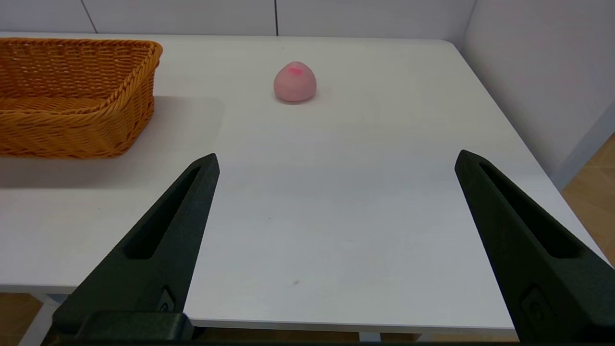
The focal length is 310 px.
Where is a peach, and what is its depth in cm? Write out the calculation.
Pixel: (295, 81)
Edge pixels: (295, 61), (295, 103)
Size in the image = 103 - 61 = 42 px
Actual size ≈ 6.1 cm
Distance = focal length · actual size / size in the image = 310 · 6.1 / 42 = 45.0 cm
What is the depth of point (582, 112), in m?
0.359
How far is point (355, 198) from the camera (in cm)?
33.6
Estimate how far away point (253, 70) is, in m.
0.556
